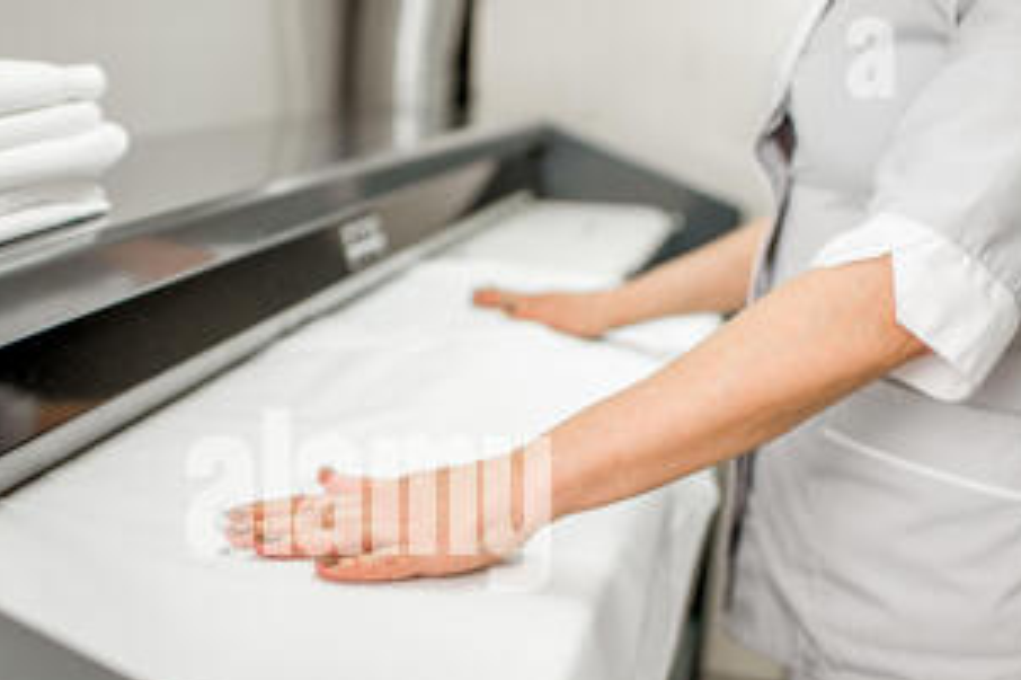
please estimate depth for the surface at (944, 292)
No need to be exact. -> 109 centimetres
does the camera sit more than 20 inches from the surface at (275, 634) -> yes
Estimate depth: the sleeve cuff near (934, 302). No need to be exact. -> 109 centimetres
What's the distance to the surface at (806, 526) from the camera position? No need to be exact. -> 146 centimetres
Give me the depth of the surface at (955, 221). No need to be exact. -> 108 centimetres
